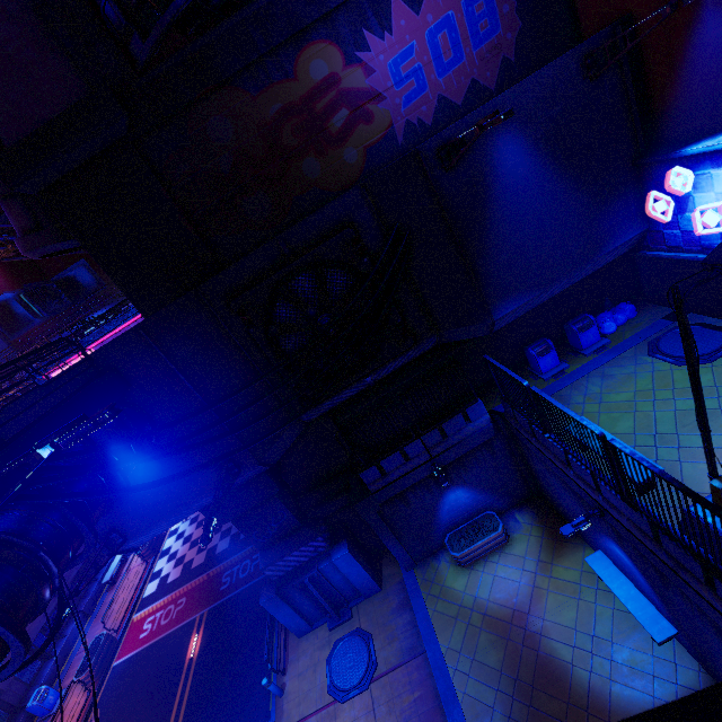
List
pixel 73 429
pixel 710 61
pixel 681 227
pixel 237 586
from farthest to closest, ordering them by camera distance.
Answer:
pixel 237 586 → pixel 681 227 → pixel 710 61 → pixel 73 429

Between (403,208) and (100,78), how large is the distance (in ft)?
30.9

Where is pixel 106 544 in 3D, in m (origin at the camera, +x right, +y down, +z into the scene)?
(-8.20, 5.91, 11.64)

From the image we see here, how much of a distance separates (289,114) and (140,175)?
465 cm

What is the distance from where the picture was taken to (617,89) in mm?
9594

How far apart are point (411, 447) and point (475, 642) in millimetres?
6336

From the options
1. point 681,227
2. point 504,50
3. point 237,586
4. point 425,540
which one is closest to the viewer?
point 681,227

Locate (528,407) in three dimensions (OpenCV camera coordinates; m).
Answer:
(4.84, 1.35, 10.44)

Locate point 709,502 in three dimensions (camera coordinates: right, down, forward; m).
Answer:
(5.09, 2.07, 5.28)

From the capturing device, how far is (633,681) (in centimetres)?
910

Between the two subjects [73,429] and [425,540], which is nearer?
[73,429]

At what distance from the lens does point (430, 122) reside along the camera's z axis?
1129cm

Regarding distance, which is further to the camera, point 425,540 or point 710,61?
point 425,540

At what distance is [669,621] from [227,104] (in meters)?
18.0

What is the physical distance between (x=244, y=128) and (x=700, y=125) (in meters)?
12.0

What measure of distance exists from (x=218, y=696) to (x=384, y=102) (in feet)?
75.2

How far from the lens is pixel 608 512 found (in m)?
8.53

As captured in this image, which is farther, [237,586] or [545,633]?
[237,586]

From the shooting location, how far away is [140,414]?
10219 millimetres

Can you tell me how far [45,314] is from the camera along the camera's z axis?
5250cm

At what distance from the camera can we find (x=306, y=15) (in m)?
9.78

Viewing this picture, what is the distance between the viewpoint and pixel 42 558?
6.03 m

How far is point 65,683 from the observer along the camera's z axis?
19.8 metres
